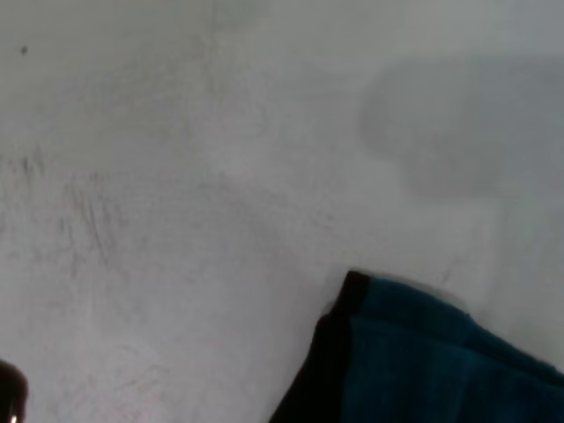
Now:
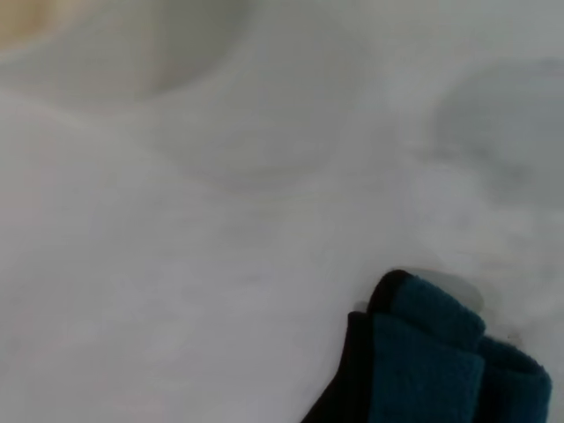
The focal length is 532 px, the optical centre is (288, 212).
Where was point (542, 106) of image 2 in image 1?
[40, 87]
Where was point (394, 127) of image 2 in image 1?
out of view
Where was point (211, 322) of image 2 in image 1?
out of view
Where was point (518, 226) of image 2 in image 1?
[65, 210]
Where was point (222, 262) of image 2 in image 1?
out of view
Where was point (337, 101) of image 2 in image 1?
out of view
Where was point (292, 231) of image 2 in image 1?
out of view
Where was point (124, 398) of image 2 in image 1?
out of view
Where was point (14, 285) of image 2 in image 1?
out of view
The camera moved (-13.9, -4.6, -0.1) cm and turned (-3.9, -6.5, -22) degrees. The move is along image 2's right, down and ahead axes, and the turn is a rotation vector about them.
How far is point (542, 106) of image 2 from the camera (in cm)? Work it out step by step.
Match in image 1: (40, 87)
Lens distortion: small
With the camera's turn undone = (40, 87) rotated by (3.9, 6.5, 22) degrees = (173, -17)
Parallax in x = 173 - 542 = -369 px
Pixels from centre = 173 - 288 = -115 px
Depth = (focal length · move right - pixels from centre · move ahead) / parallax = (532 · (-13.9) - (-115) · (-0.1)) / (-369) = (-7394.8 - 11.5) / (-369) = -7406.3 / (-369) = 20.1 cm
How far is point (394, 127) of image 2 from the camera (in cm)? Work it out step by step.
Match in image 1: out of view, so can't triangulate
Depth by eye ≈ 20.9 cm
